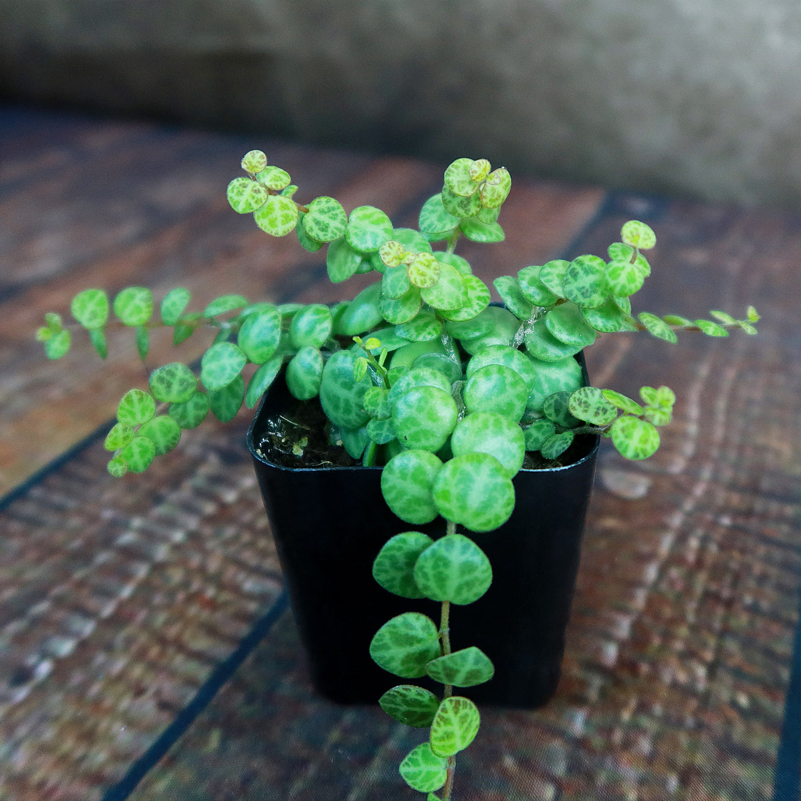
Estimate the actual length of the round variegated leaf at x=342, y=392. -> 0.5 in.
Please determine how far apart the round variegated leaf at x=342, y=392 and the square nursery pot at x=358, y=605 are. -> 1.5 in.
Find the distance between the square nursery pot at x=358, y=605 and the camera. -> 8.4 in.
